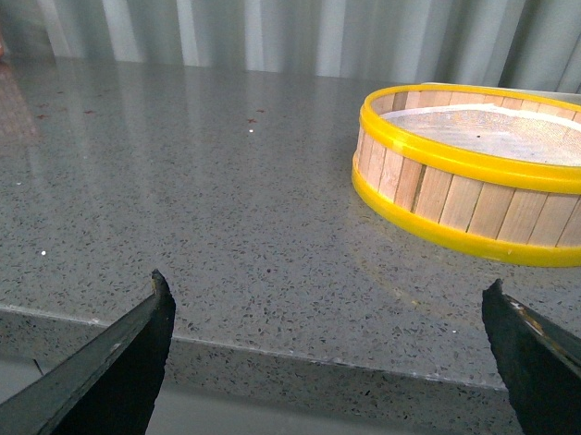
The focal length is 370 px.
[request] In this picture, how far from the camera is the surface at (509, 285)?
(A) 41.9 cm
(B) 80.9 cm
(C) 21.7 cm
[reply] C
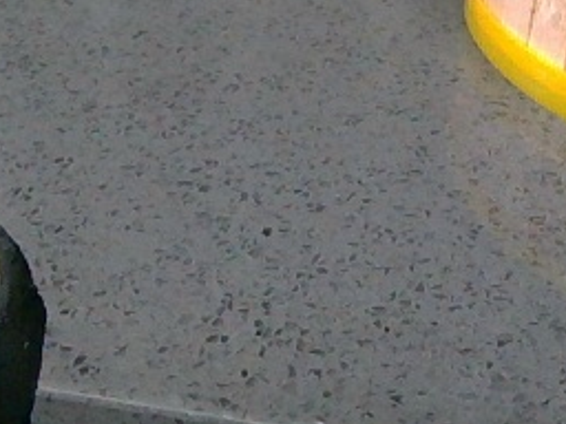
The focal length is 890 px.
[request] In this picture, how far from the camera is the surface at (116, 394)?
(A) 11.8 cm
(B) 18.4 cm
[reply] B
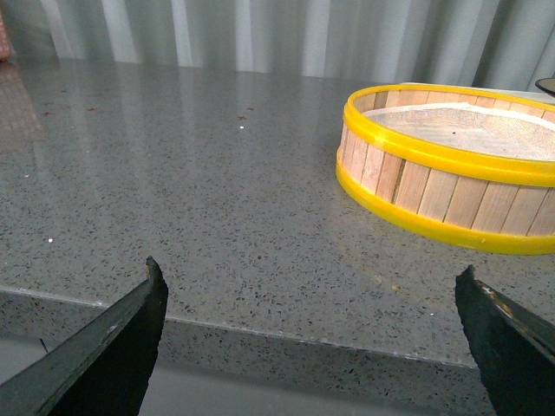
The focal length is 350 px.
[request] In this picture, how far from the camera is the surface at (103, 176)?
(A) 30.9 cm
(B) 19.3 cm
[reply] A
